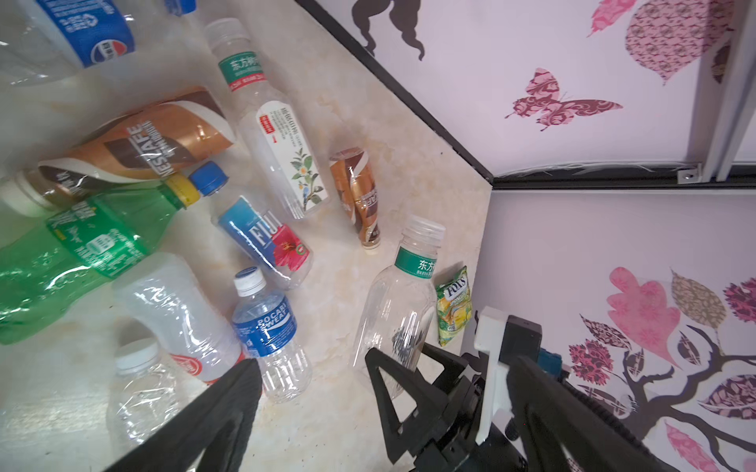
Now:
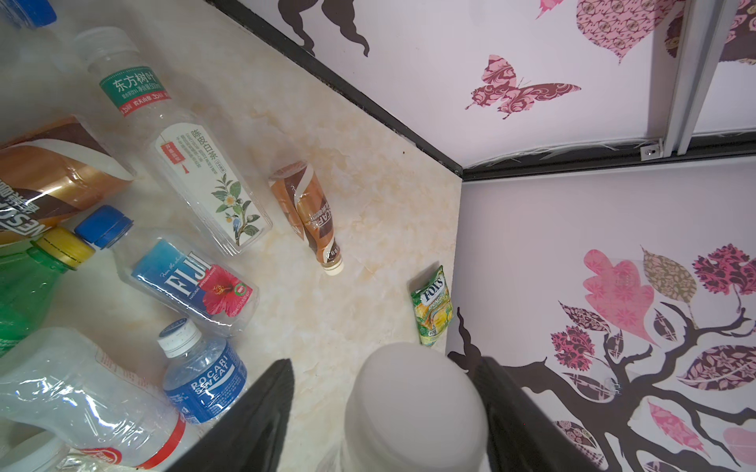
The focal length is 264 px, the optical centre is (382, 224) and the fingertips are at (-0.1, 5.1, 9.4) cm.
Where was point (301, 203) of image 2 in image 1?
[356, 183]
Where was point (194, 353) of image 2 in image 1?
[259, 297]
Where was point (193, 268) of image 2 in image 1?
[269, 224]
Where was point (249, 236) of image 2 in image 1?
[314, 204]
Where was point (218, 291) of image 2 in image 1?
[285, 247]
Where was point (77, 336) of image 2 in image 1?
[183, 262]
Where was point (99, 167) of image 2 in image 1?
[217, 128]
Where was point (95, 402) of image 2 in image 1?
[190, 319]
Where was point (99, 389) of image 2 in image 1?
[194, 309]
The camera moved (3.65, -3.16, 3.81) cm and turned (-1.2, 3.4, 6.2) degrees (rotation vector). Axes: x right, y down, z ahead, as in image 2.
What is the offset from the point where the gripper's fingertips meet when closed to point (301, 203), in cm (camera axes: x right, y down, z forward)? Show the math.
In image 1: (356, 183)
Lens distortion: small
Without the rotation = (356, 183) rotated by (1.2, -3.4, -6.2) degrees = (335, 181)
Parallax in x = 335 - 301 = 34 px
Pixels from centre = 335 - 382 = -47 px
Depth = (focal length * move right - pixels from centre * move ahead) / parallax = (264 * 3.65 - (-47) * 3.81) / 34 = (963.6 - (-179.07)) / 34 = 1142.67 / 34 = 33.6 cm
Right of the camera ≈ -10.2 cm
Down from the camera ≈ -2.5 cm
From the fingertips = (right, down, depth) - fingertips = (-10.2, -2.5, 33.6) - (-0.1, 5.1, 9.4) = (-10.1, -7.6, 24.2) cm
Would closing now pinch that exact spot? no
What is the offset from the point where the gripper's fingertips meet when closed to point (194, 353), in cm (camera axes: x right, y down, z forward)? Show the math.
In image 1: (259, 297)
Lens distortion: small
Without the rotation = (259, 297) rotated by (1.2, -3.4, -6.2) degrees = (249, 307)
Parallax in x = 249 - 194 = 55 px
Pixels from centre = 249 - 382 = -133 px
Depth = (focal length * move right - pixels from centre * move ahead) / parallax = (264 * 3.65 - (-133) * 3.81) / 55 = (963.6 - (-506.73)) / 55 = 1470.33 / 55 = 26.7 cm
Right of the camera ≈ -19.1 cm
Down from the camera ≈ 12.2 cm
From the fingertips = (right, down, depth) - fingertips = (-19.1, 12.2, 26.7) - (-0.1, 5.1, 9.4) = (-19.0, 7.1, 17.3) cm
Would closing now pinch that exact spot? no
